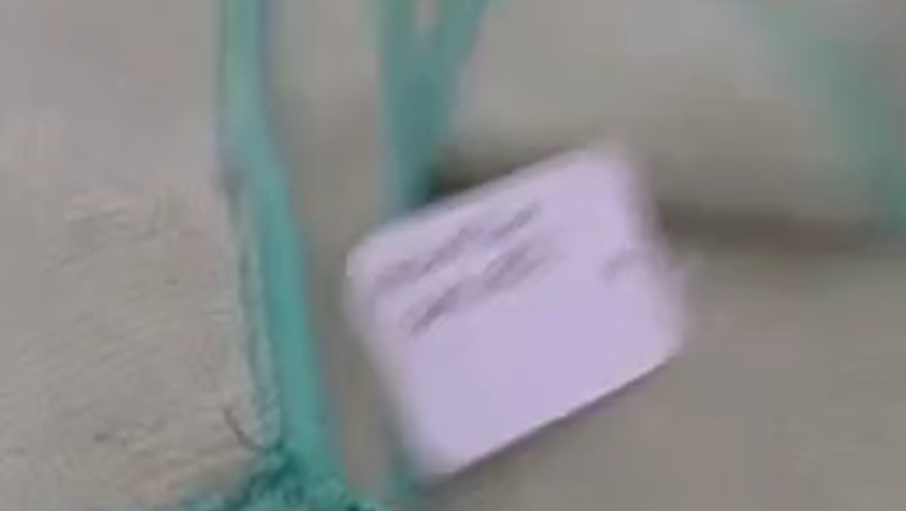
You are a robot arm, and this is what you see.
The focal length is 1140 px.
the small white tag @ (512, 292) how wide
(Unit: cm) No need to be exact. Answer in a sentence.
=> The real-world width of the small white tag @ (512, 292) is close to 5 centimetres.
